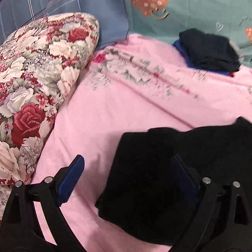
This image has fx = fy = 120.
[request] Next, the distance between the spot at pixel (x=70, y=172) and the black pants @ (x=156, y=174). I need it in m. Answer in a sentence.
[reply] A string stretched from the spot at pixel (x=70, y=172) to the black pants @ (x=156, y=174) would measure 0.095 meters.
[request] Tell me the distance from the viewpoint to the black pants @ (x=156, y=174). I need it in m. Answer in a sentence.
[reply] The photo places the black pants @ (x=156, y=174) at a depth of 0.130 meters.
[request] I'm trying to figure out if the spot at pixel (x=177, y=109) or the spot at pixel (x=144, y=152) is closer to the camera. Which? Answer in a sentence.
[reply] Of the spot at pixel (x=177, y=109) and the spot at pixel (x=144, y=152), the lower depth value goes to the spot at pixel (x=144, y=152).
[request] Taking the spot at pixel (x=170, y=181) as the closer one, how much farther is the spot at pixel (x=158, y=87)? I need it in m. Answer in a sentence.
[reply] The extra depth of the spot at pixel (x=158, y=87) over the spot at pixel (x=170, y=181) is 0.143 meters.
[request] Is the spot at pixel (x=130, y=127) out past 0.3 meters from the camera? Answer yes or no.
[reply] no
[request] So how far away from us is the spot at pixel (x=188, y=152) in this picture? I need it in m. Answer in a sentence.
[reply] In this image, the depth of the spot at pixel (x=188, y=152) is roughly 0.151 meters.
[request] How far is it from the spot at pixel (x=177, y=109) over to the spot at pixel (x=130, y=127)? I need it in m. Answer in a sentence.
[reply] Going straight from the spot at pixel (x=177, y=109) to the spot at pixel (x=130, y=127) covers 0.107 meters.
[request] Estimate the distance from the camera to the spot at pixel (x=70, y=172). I need it in m. Answer in a sentence.
[reply] From the lens, the spot at pixel (x=70, y=172) is about 0.084 meters away.
